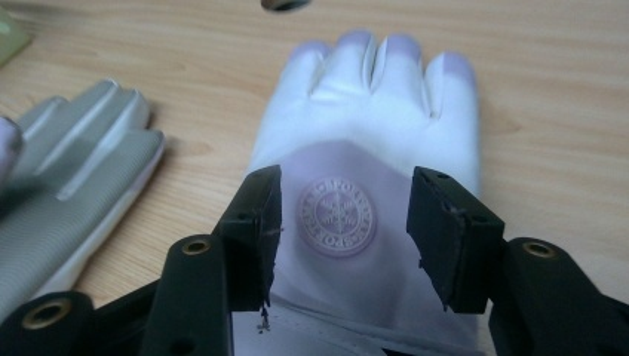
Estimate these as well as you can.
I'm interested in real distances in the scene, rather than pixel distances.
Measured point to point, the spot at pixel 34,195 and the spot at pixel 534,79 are 282 mm apart.
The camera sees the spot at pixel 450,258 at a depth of 73 mm.
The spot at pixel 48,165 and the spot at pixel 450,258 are 212 mm apart.
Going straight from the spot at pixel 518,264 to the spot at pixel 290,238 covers 64 mm.
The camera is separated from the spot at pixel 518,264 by 63 mm.
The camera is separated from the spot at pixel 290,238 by 105 mm.
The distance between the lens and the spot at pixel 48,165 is 181 mm.
